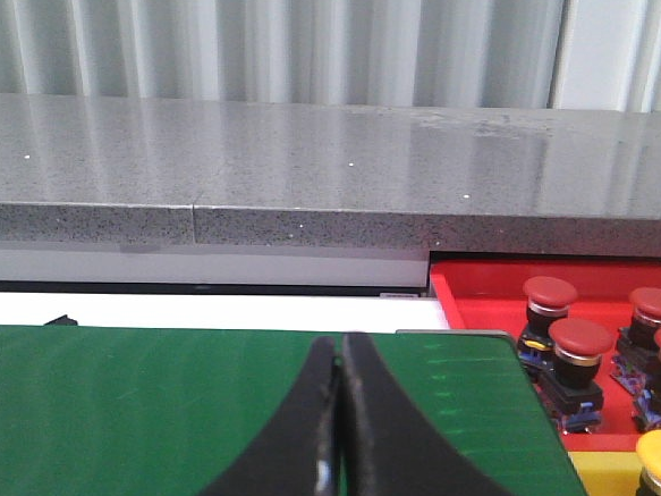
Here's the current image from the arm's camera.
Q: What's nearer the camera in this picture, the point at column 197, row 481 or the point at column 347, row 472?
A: I'd say the point at column 347, row 472.
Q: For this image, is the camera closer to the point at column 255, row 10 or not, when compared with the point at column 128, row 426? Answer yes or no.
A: no
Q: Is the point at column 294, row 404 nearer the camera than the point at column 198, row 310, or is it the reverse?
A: Pretty sure it's the point at column 294, row 404.
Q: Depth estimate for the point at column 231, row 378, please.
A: Its depth is about 32.1 cm.
